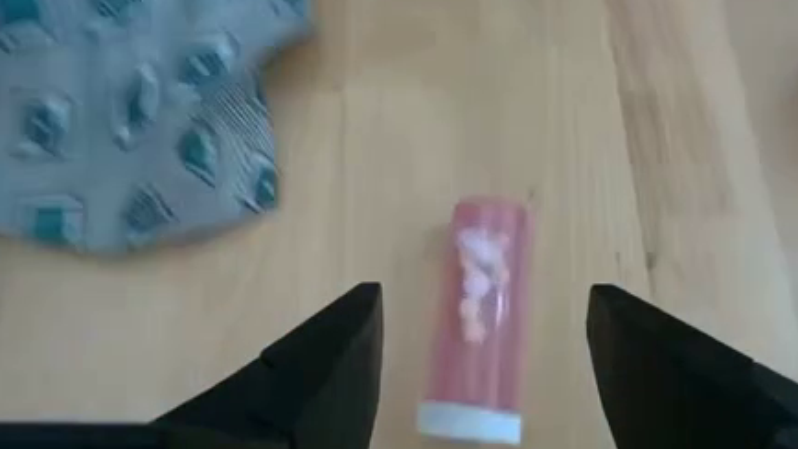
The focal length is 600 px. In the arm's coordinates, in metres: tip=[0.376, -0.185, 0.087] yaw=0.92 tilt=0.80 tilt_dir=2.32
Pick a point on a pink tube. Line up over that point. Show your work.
Pink tube: at (467, 411)
Where the gripper would land: (428, 366)
Offset right in the picture ≈ 0.009 m
Offset up in the picture ≈ -0.012 m
Picture right, in the arm's axes = (cos(yaw), sin(yaw)) = (cos(0.92), sin(0.92)) = (0.606, 0.796)
Picture up, in the arm's axes = (-sin(yaw), cos(yaw)) = (-0.796, 0.606)
Move = offset right × picture right + offset up × picture up = 0.009 × (0.606, 0.796) + (-0.012) × (-0.796, 0.606) = (0.015, 0.000) m
New position = tip + move = (0.376, -0.185) + (0.015, 0.000) = (0.391, -0.185) m
Length of the move = √(0.015² + 0.000²) = 0.015 m
Lined up before the move (within 0.02 m)? 0.015 < 0.02, so yes
